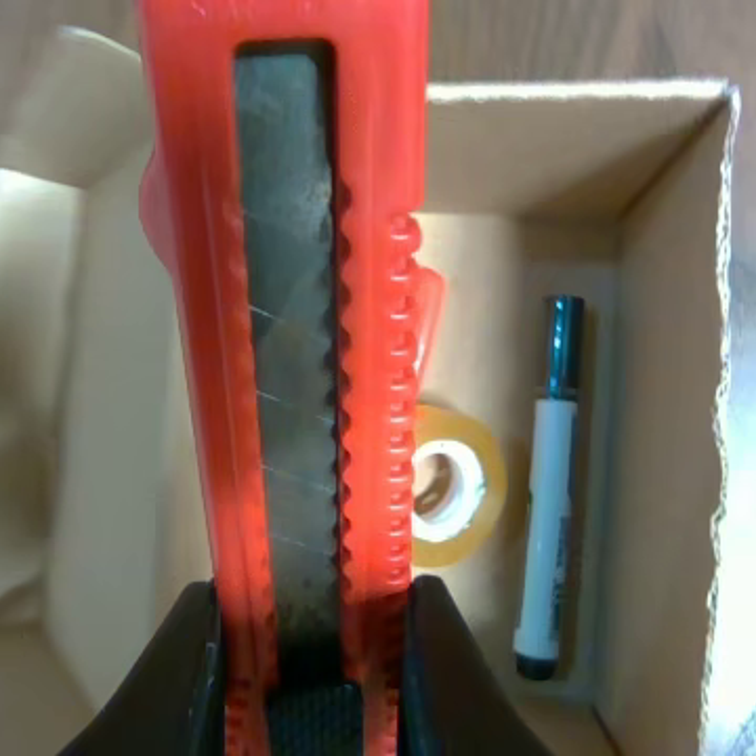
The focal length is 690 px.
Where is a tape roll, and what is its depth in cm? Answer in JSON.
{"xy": [454, 515], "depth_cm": 25.8}
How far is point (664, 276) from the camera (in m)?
0.208
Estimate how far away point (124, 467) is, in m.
0.300
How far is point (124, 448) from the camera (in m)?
0.301
